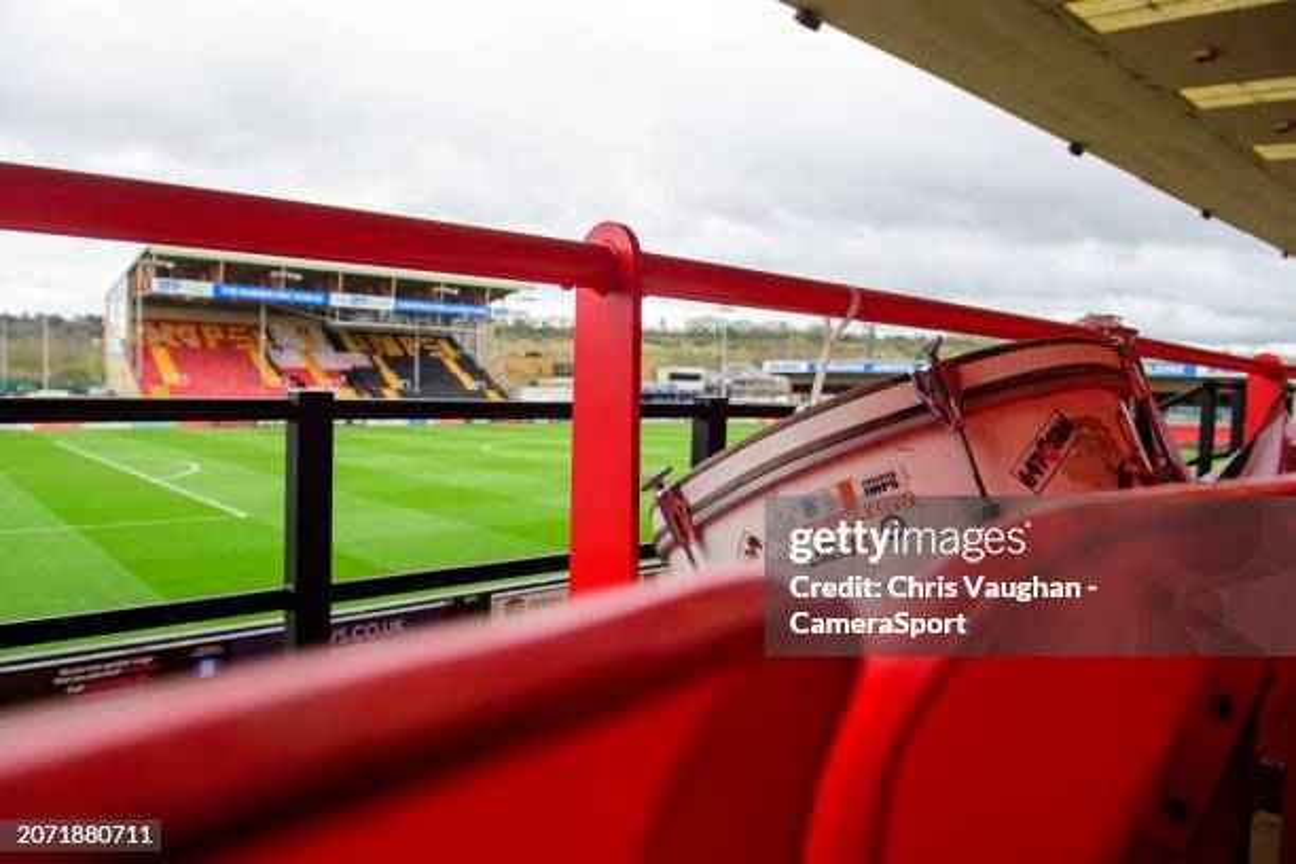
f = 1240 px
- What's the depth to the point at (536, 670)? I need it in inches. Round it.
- 20 inches
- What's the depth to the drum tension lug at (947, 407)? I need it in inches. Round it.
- 43 inches
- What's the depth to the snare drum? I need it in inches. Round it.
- 44 inches
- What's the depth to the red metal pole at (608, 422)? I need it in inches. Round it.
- 48 inches
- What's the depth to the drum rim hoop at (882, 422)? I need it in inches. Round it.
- 44 inches
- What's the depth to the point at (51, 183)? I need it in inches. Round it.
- 34 inches
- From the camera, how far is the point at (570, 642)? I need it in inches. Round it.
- 20 inches
